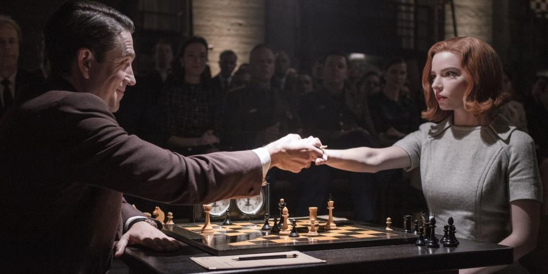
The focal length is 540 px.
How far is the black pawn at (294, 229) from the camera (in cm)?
210.5
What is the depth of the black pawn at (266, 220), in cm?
231.8
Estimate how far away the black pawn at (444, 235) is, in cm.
204.1
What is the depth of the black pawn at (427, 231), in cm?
204.5
